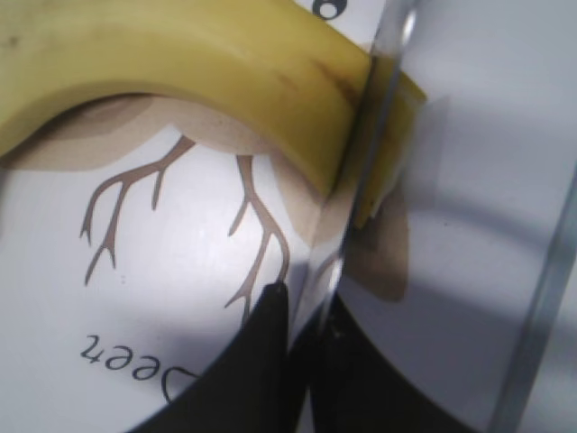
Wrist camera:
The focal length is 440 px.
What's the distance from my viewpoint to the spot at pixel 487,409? 5.1 inches
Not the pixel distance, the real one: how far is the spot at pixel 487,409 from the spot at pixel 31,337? 5.4 inches
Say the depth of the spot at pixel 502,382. 5.0 inches
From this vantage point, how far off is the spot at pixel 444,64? 4.8 inches
